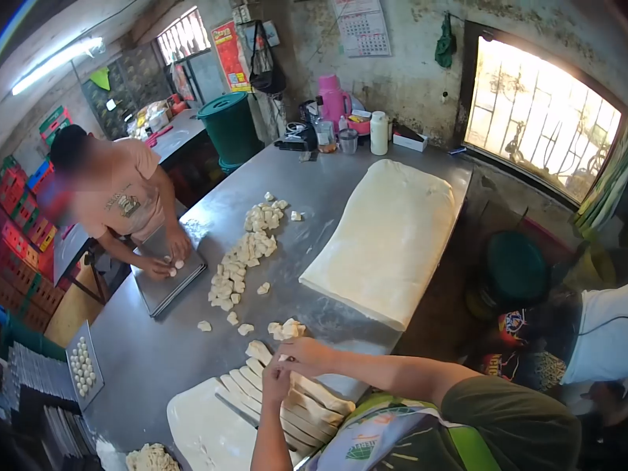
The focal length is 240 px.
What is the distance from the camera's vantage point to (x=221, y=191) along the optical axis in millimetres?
1266

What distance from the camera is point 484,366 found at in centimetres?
71.7

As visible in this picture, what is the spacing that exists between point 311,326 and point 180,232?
0.67m

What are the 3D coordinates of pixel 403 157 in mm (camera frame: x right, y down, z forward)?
(499, -442, 1239)

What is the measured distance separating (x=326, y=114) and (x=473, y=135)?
855 mm

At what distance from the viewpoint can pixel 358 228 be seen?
2.900 ft

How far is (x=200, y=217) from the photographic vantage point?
1.15 metres

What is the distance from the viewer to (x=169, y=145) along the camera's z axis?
77.82 inches

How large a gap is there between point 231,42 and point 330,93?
1.19 metres

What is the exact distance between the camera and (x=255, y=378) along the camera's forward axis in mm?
617

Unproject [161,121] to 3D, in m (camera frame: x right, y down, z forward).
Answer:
(-1.937, -1.448, 2.359)

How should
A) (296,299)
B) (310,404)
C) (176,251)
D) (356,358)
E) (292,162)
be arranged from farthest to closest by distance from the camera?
(292,162)
(176,251)
(296,299)
(310,404)
(356,358)

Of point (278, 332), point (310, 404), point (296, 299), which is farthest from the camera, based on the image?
point (296, 299)

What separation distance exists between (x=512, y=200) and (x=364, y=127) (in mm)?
1016

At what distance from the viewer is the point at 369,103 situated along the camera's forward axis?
1.30m

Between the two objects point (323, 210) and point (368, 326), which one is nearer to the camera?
point (368, 326)

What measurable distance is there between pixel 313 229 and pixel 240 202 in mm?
424

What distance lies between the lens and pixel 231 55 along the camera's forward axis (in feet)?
5.21

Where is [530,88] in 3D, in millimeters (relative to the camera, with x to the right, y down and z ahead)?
(1091, -759, 657)

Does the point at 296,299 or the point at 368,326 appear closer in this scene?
the point at 368,326

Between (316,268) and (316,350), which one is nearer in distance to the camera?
(316,350)

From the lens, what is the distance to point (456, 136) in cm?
109.9

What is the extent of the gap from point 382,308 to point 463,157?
3.314 feet
